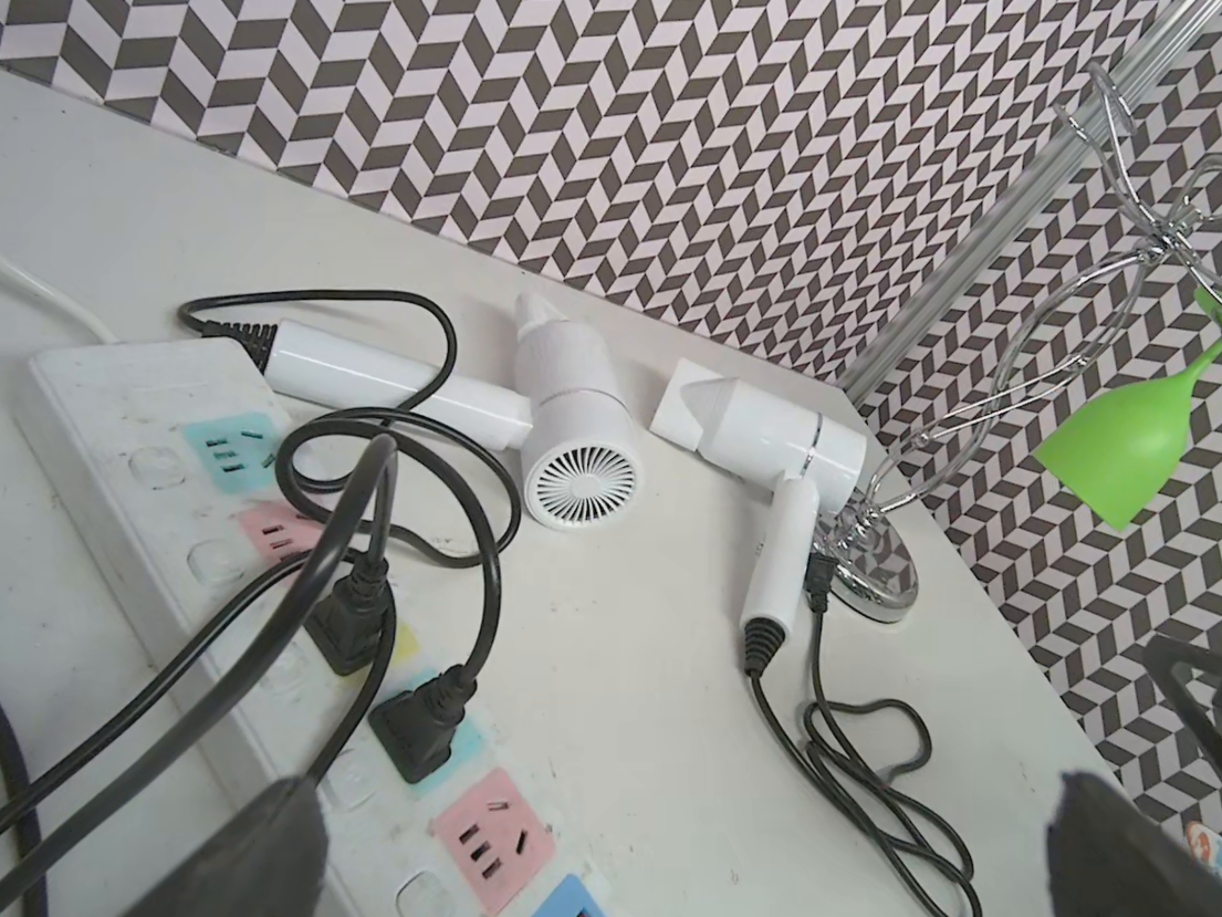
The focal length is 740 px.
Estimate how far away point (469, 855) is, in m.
0.25
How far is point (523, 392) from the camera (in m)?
0.44
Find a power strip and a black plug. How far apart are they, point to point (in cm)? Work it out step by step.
Power strip: at (462, 897), depth ~ 23.6 cm
Black plug: at (410, 722), depth ~ 25.3 cm
Difference across the image ~ 5.0 cm
Depth difference = 25.3 - 23.6 = 1.7 cm
Straight-line distance = sqrt(difference across the image**2 + depth difference**2) = sqrt(5.0**2 + 1.7**2) = 5.3 cm
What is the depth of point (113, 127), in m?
0.44
